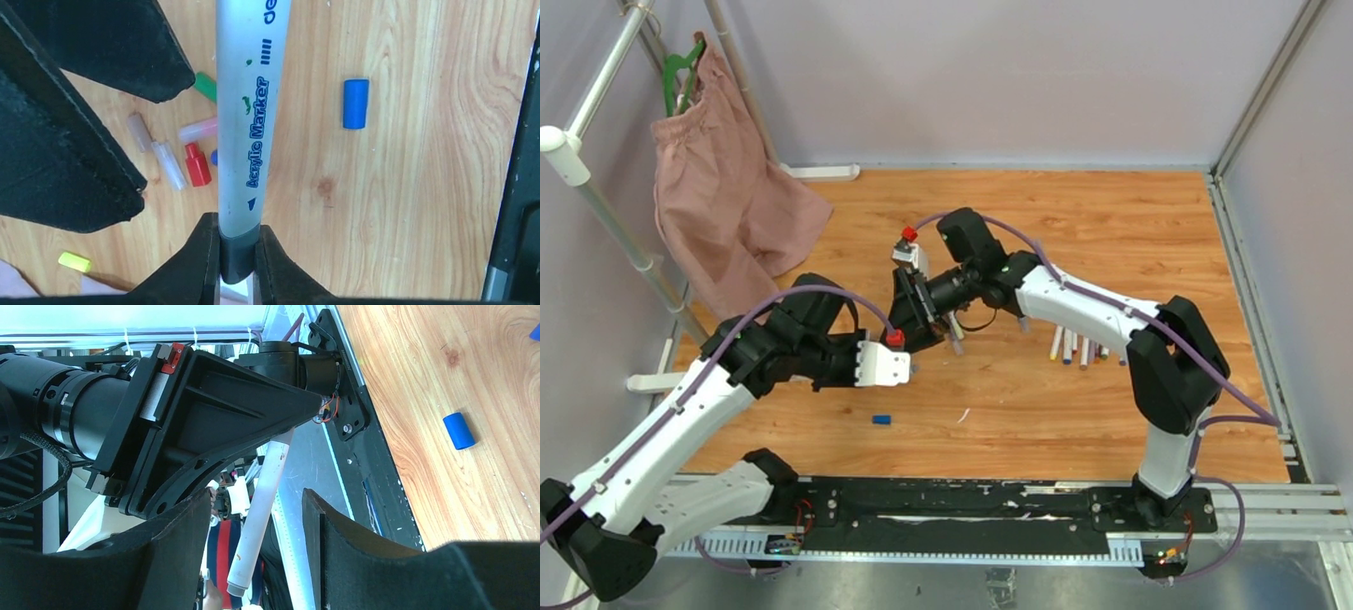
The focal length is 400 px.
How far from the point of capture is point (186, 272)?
0.091 metres

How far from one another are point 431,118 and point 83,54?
8.90 inches

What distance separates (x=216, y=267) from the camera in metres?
0.097

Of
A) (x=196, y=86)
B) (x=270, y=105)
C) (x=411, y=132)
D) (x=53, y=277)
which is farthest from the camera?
(x=53, y=277)

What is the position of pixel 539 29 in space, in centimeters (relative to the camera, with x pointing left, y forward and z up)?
(-15.3, 24.4, 7.0)

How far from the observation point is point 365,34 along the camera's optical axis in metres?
0.266

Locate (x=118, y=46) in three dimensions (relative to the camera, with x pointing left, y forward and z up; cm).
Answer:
(3.9, 10.3, 2.7)

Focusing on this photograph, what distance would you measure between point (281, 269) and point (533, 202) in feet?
0.791

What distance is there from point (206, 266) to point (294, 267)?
0.070 feet

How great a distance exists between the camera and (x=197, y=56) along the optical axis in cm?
29.7

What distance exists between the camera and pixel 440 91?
0.265 meters

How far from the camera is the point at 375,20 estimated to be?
26.2 centimetres

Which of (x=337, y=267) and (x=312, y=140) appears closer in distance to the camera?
(x=312, y=140)

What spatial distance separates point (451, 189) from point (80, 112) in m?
0.271

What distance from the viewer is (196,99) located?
1.007 ft

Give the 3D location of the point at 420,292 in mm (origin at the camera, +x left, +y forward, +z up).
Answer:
(-113, 306, -106)

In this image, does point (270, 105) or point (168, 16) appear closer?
point (270, 105)

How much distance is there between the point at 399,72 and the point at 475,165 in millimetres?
79

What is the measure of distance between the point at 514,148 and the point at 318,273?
163mm

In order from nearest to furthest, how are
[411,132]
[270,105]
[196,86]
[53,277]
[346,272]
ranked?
[270,105], [411,132], [196,86], [346,272], [53,277]

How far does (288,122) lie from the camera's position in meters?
0.295

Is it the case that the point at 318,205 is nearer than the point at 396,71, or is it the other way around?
the point at 396,71

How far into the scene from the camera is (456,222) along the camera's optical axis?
0.934 feet
